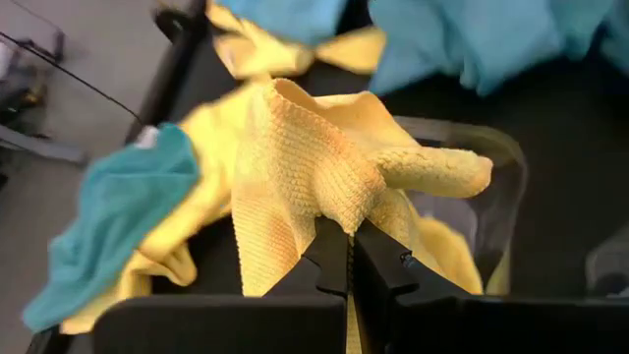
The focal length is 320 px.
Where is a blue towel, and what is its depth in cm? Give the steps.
Position in the image: (139, 182)
Edges: (24, 320), (180, 129)
Size in the image = sqrt((180 - 24)^2 + (320 - 129)^2) = 247 px
Physical size ≈ 28.1 cm
Depth = focal length * physical size / size in the image = 320 * 28.1 / 247 = 36.4 cm
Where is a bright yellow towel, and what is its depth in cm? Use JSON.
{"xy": [254, 54], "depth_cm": 42.6}
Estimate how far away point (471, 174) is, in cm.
11.0
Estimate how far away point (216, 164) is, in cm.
37.0
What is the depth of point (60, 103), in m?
2.01
